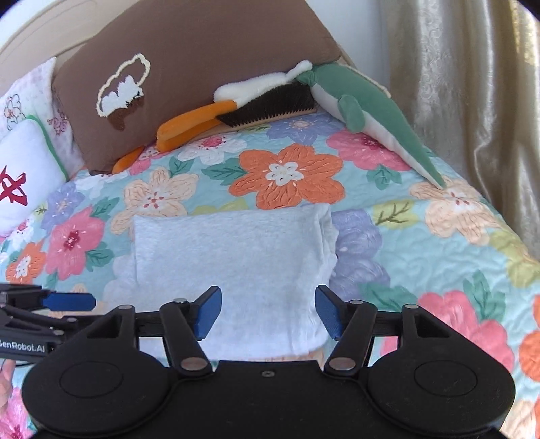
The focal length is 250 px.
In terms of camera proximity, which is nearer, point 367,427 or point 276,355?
point 367,427

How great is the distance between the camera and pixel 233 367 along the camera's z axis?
0.06 metres

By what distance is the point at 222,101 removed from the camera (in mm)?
430

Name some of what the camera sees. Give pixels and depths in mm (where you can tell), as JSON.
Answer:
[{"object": "green plush toy", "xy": [371, 111], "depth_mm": 346}, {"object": "white pillow", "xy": [27, 169]}, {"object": "brown pillow", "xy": [189, 78], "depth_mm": 400}, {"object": "brush", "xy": [270, 108], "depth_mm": 475}]

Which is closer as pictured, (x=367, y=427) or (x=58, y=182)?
(x=367, y=427)

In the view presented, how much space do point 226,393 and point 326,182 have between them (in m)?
0.33

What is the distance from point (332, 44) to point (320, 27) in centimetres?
4.7

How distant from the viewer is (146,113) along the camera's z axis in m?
0.42

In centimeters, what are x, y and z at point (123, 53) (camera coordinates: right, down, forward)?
(-28.5, -36.2, 33.9)

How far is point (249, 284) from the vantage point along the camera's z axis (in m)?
0.23

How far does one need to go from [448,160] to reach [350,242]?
0.53 m

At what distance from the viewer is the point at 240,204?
0.34m

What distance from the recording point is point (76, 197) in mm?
430

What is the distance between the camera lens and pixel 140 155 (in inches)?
18.94

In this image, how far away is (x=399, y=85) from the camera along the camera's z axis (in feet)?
1.89

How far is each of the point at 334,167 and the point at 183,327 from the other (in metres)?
0.34

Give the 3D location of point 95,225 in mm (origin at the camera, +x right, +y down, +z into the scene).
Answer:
(-303, -19, 371)

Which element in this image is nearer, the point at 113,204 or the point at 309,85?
the point at 113,204
